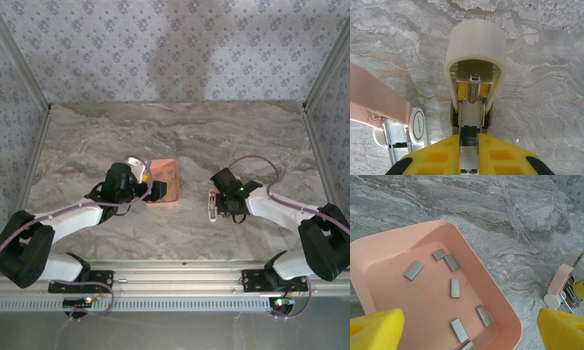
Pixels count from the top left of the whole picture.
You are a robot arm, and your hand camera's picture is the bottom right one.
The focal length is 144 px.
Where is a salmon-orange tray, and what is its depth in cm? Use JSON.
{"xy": [394, 235], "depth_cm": 16.8}
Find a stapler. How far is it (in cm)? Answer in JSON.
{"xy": [560, 281], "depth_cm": 22.0}
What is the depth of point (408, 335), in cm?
15.8
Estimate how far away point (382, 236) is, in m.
0.158
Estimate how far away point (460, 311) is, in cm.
19.1
